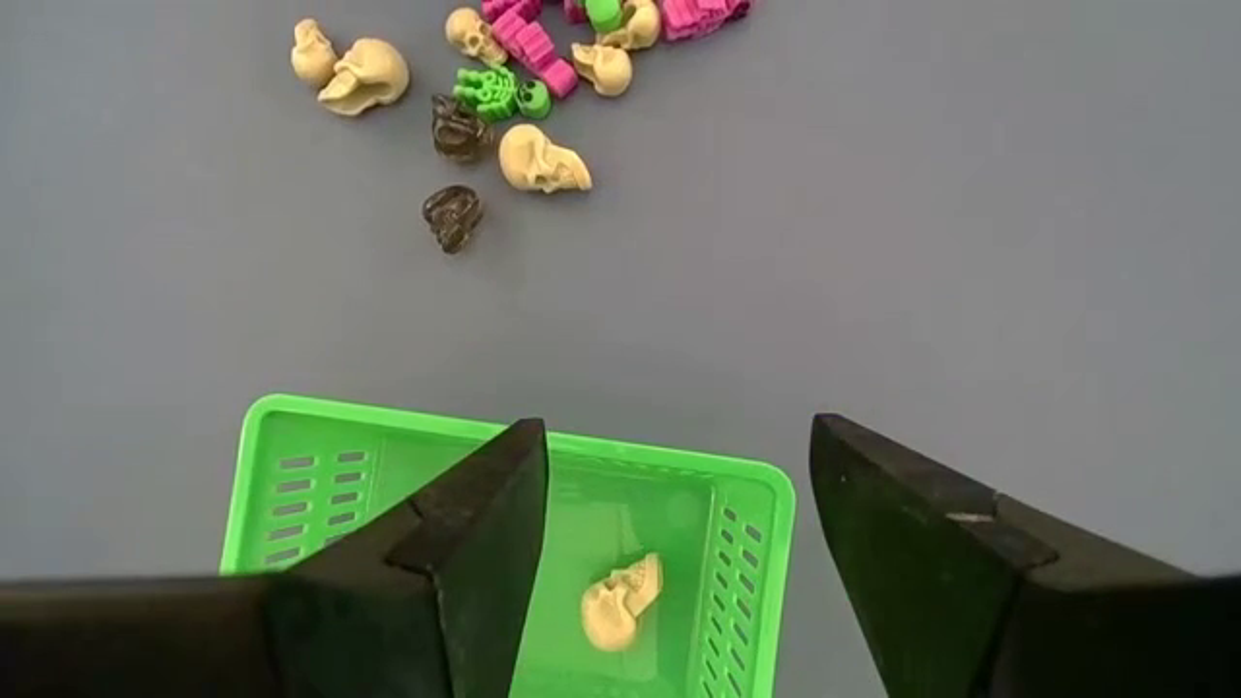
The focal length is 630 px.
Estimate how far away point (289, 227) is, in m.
0.239
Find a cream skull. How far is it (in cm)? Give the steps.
Location: (621, 602)
Endpoints: (594, 645), (640, 559)
Size in pixels = √((640 - 594)² + (645 - 559)²) = 98 px
Physical size ≈ 3.0 cm
Distance = focal length × physical size / size in pixels = 630 × 3.0 / 98 = 19.3 cm
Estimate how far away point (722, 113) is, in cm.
22.7
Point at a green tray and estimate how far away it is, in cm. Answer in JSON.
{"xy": [332, 483], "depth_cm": 20.7}
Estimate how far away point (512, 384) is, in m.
0.227
